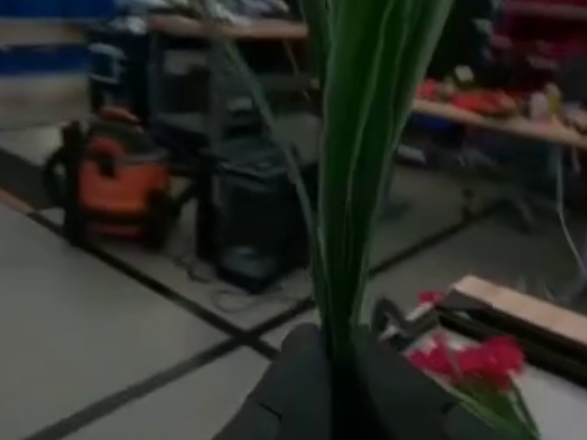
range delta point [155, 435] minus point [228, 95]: -2.11m
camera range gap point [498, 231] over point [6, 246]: 0.72m
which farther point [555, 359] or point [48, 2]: Point [48, 2]
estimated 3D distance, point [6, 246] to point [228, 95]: 1.69m
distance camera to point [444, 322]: 0.77m
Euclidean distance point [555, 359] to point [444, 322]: 0.14m
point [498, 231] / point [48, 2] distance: 4.45m
